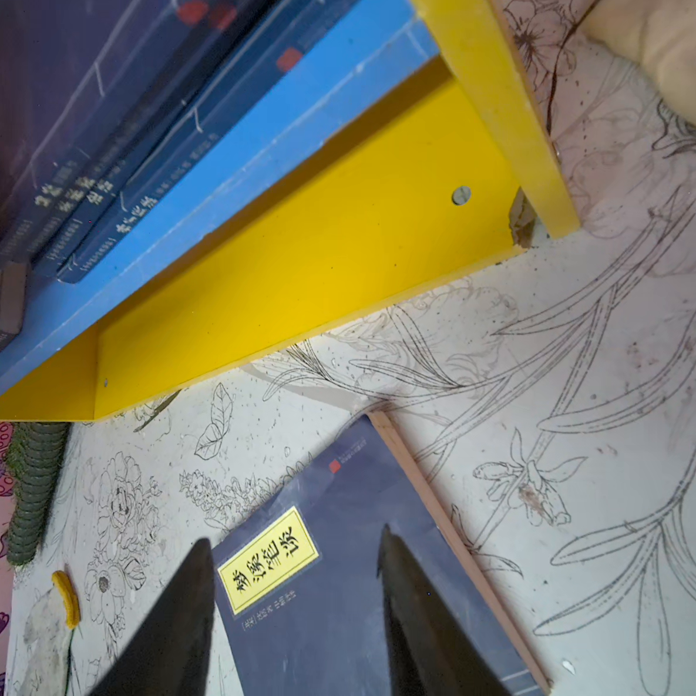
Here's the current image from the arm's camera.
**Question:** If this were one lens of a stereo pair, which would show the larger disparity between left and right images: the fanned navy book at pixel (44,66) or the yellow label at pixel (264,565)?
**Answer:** the fanned navy book

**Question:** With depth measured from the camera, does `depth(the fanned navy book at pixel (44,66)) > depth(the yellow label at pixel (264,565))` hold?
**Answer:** no

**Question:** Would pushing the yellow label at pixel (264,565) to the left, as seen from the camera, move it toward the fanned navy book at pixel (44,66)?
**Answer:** yes

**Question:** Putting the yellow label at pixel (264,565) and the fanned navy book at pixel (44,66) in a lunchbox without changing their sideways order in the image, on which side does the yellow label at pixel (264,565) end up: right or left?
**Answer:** right

